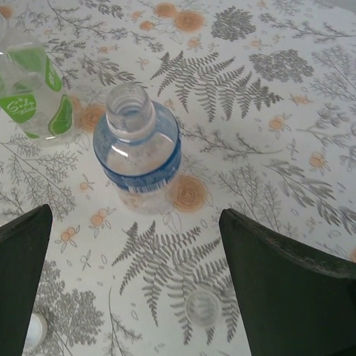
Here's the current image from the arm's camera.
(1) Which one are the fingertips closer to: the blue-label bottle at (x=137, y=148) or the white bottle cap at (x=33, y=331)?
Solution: The blue-label bottle — that one's closer.
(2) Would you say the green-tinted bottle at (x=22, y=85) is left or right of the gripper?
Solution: Pretty sure it's left.
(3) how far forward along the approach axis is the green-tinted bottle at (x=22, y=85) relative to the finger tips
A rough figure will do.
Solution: 6 inches ahead.
